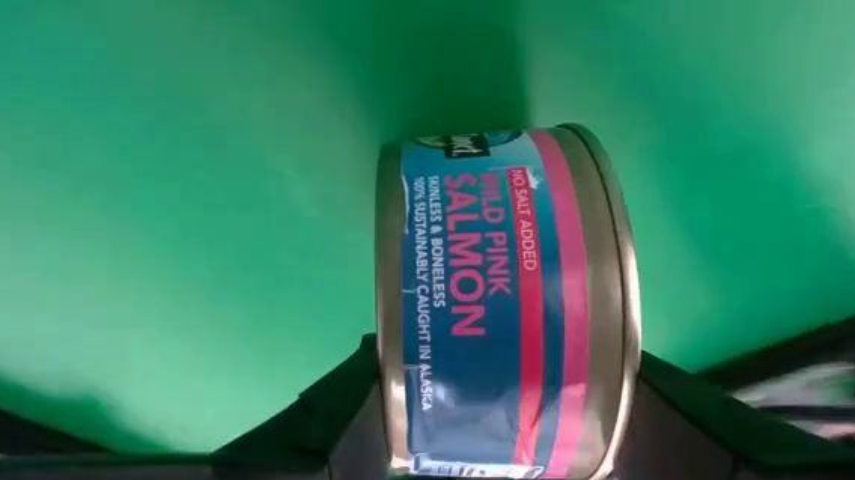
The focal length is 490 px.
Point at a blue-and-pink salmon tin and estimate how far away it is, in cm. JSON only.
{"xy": [509, 328], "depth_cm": 7.7}
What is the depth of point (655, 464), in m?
0.075
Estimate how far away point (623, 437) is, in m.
0.085
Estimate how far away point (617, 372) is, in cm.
8.2
